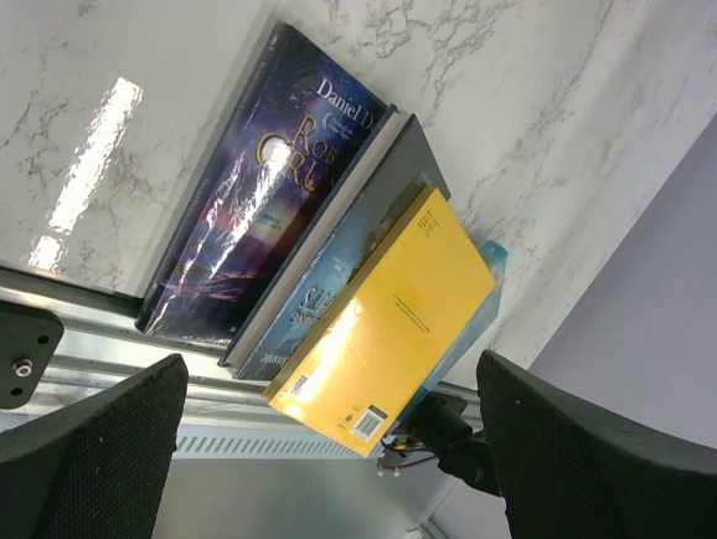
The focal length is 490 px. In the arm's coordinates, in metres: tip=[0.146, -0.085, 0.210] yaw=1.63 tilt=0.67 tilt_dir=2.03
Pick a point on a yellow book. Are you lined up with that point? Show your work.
Yellow book: at (357, 369)
Spot straight below the gripper: (124, 163)
Error right in the image ≈ 0.128 m
Error up in the image ≈ -0.190 m
Image right, in the arm's axes = (cos(yaw), sin(yaw)) = (cos(1.63), sin(1.63)) = (-0.059, 0.998)
Image up, in the arm's axes = (-sin(yaw), cos(yaw)) = (-0.998, -0.059)
Move = error right × image right + error up × image up = 0.128 × (-0.059, 0.998) + (-0.190) × (-0.998, -0.059) = (0.182, 0.139) m
Target = tip + move = (0.146, -0.085) + (0.182, 0.139) = (0.328, 0.054) m
Distance to move = √(0.182² + 0.139²) = 0.229 m
Lined up (within 0.02 m)? 0.229 ≥ 0.02, so no
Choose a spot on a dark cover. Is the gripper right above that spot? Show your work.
Dark cover: at (303, 118)
Spot straight below the gripper: (124, 163)
Error right in the image ≈ 0.112 m
Error up in the image ≈ 0.011 m
Image right, in the arm's axes = (cos(yaw), sin(yaw)) = (cos(1.63), sin(1.63)) = (-0.059, 0.998)
Image up, in the arm's axes = (-sin(yaw), cos(yaw)) = (-0.998, -0.059)
Move = error right × image right + error up × image up = 0.112 × (-0.059, 0.998) + 0.011 × (-0.998, -0.059) = (-0.018, 0.111) m
Target = tip + move = (0.146, -0.085) + (-0.018, 0.111) = (0.128, 0.026) m
Distance to move = √((-0.018)² + 0.111²) = 0.112 m
Lined up (within 0.02 m)? 0.112 ≥ 0.02, so no
